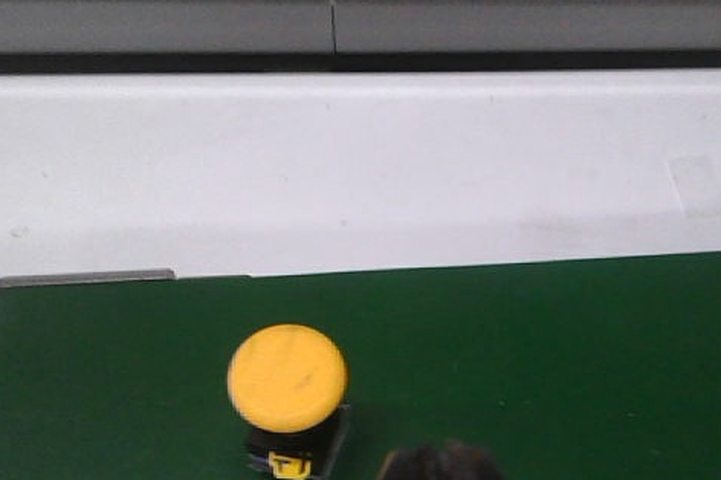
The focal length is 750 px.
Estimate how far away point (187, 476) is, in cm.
30.0
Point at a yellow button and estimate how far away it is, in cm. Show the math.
Pixel: (287, 372)
Opposite edges: (228, 378), (345, 378)
Span in the image = 345 − 228 = 117 px
True span ≈ 3.9 cm
Depth = focal length × true span ÷ span in the image = 750 × 3.9 ÷ 117 = 25.0 cm
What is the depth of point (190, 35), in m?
0.474
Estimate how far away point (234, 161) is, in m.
0.459
